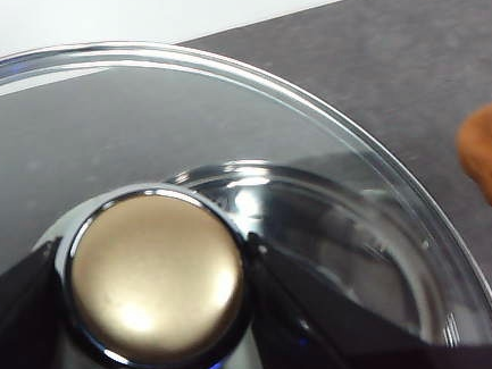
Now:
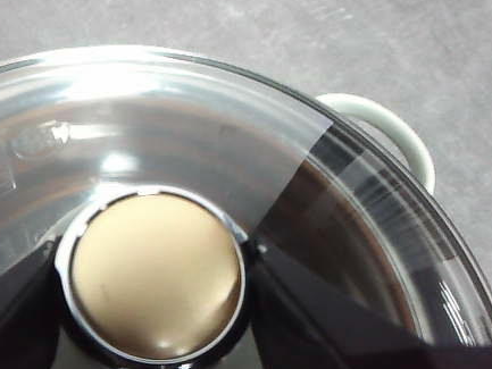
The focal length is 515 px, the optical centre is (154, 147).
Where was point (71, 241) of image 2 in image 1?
moved
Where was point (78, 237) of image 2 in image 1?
moved
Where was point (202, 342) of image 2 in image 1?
moved
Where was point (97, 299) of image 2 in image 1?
moved
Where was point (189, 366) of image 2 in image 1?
moved
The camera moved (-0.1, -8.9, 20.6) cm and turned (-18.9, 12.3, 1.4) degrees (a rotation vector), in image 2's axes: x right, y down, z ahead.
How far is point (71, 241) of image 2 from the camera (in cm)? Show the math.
Same point in image 1: it moved, so can't triangulate
Estimated depth ≈ 12.0 cm
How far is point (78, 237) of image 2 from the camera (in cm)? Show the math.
Same point in image 1: it moved, so can't triangulate
Estimated depth ≈ 12.0 cm
